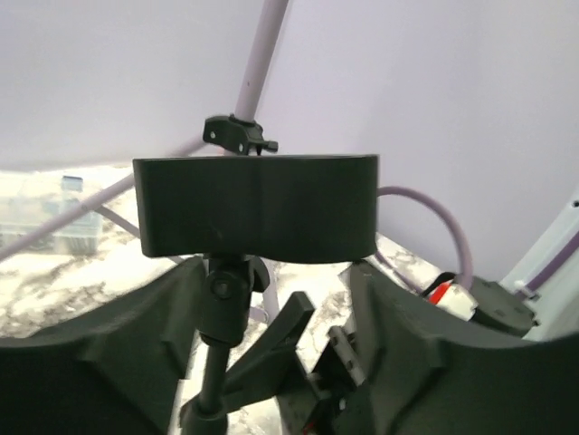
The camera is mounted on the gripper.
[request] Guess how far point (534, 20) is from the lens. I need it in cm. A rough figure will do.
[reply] ~63 centimeters
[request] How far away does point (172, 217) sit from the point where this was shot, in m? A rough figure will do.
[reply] ~0.14 meters
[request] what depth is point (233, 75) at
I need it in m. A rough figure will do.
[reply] ~0.85 meters
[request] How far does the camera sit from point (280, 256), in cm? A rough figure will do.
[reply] ~14 centimeters
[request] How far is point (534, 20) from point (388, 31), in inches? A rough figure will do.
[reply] ~11 inches
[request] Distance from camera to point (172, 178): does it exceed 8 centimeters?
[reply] yes
